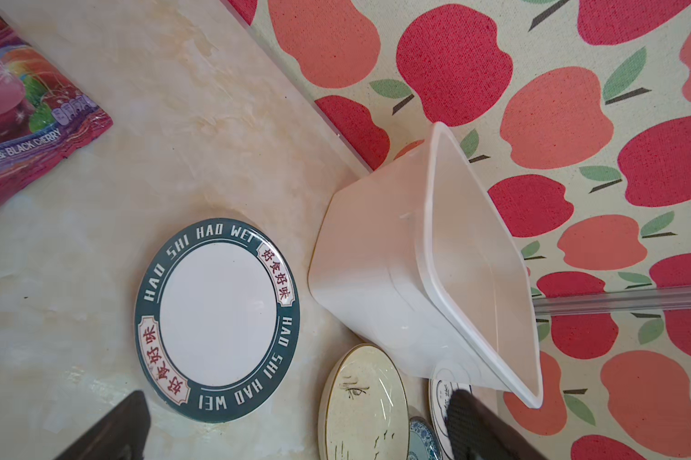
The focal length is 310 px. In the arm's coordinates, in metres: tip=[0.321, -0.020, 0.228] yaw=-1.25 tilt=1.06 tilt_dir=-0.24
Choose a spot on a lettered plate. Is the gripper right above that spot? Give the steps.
Lettered plate: pixel (216, 304)
Going straight down, the gripper lands at: (112, 373)
Offset right in the picture ≈ 0.081 m
Offset up in the picture ≈ 0.056 m
Picture right, in the arm's axes = (cos(yaw), sin(yaw)) = (cos(-1.25), sin(-1.25)) = (0.315, -0.949)
Picture up, in the arm's axes = (-sin(yaw), cos(yaw)) = (0.949, 0.315)
Move = offset right × picture right + offset up × picture up = 0.081 × (0.315, -0.949) + 0.056 × (0.949, 0.315) = (0.079, -0.059) m
Target = tip + move = (0.321, -0.020) + (0.079, -0.059) = (0.400, -0.079) m
Length of the move = √(0.079² + (-0.059)²) = 0.099 m
Lined up (within 0.02 m)? 0.099 ≥ 0.02, so no
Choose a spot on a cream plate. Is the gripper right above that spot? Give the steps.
Cream plate: pixel (362, 412)
Going straight down, the gripper lands at: (112, 373)
Offset right in the picture ≈ 0.307 m
Offset up in the picture ≈ -0.058 m
Picture right, in the arm's axes = (cos(yaw), sin(yaw)) = (cos(-1.25), sin(-1.25)) = (0.315, -0.949)
Picture up, in the arm's axes = (-sin(yaw), cos(yaw)) = (0.949, 0.315)
Move = offset right × picture right + offset up × picture up = 0.307 × (0.315, -0.949) + (-0.058) × (0.949, 0.315) = (0.042, -0.310) m
Target = tip + move = (0.321, -0.020) + (0.042, -0.310) = (0.363, -0.330) m
Length of the move = √(0.042² + (-0.310)²) = 0.313 m
Lined up (within 0.02 m)? 0.313 ≥ 0.02, so no
